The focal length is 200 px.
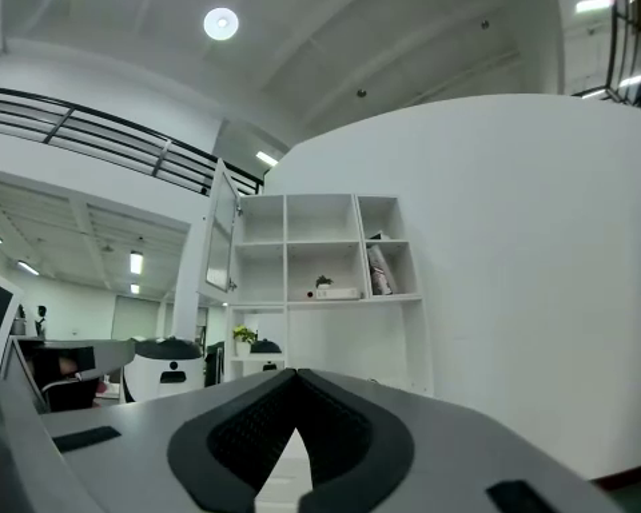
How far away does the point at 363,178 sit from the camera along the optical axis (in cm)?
178.6

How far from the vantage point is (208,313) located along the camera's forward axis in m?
5.598

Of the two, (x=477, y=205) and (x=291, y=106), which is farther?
(x=291, y=106)

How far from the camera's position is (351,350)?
1.374m

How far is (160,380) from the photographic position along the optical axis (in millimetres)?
851

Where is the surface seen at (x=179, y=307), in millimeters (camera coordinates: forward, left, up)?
(1718, 1421, -509)

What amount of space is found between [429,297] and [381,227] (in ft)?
1.786

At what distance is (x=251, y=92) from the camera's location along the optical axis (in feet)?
11.214

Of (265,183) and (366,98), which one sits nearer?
(265,183)

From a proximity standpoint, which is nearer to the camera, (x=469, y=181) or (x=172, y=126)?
(x=469, y=181)

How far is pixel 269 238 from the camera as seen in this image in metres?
1.311

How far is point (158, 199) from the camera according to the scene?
5.965ft

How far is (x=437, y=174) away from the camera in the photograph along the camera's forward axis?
1.328 metres

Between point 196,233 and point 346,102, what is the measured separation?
4203 millimetres

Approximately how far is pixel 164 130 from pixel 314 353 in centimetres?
365.9

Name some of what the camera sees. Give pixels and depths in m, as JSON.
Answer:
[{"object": "door", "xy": [223, 229], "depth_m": 0.886}]

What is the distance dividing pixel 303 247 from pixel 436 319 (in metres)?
0.880

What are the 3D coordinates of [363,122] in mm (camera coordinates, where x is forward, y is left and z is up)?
(2053, -505, 1495)
